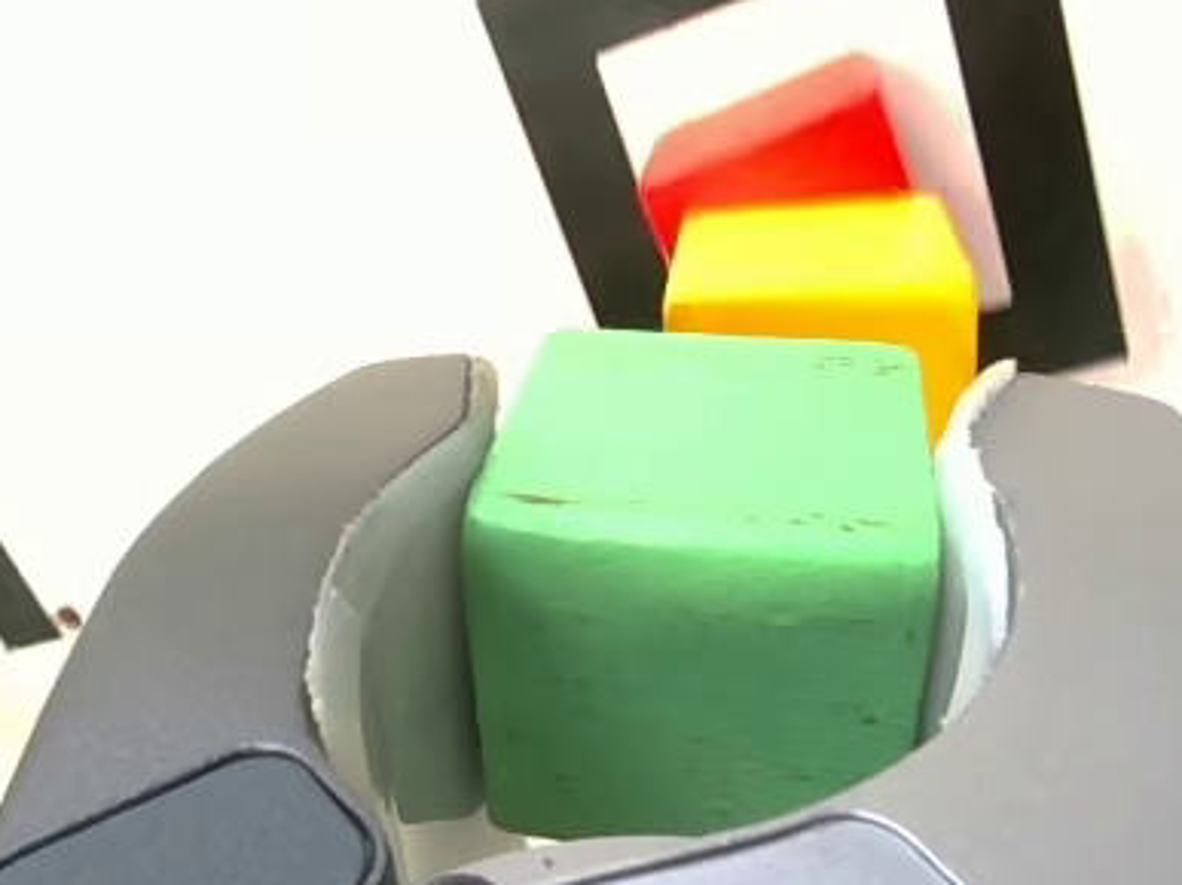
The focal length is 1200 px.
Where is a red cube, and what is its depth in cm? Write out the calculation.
Position in the image: (807, 135)
Edges: (641, 186), (889, 120)
Span in the image = √((889 - 641)² + (186 - 120)²) = 257 px
Physical span ≈ 3.9 cm
Depth = focal length × physical span / span in the image = 1200 × 3.9 / 257 = 18.2 cm
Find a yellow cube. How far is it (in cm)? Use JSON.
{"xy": [844, 267], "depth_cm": 16.3}
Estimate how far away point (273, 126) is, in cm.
24.4
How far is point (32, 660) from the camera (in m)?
0.330
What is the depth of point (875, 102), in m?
0.182
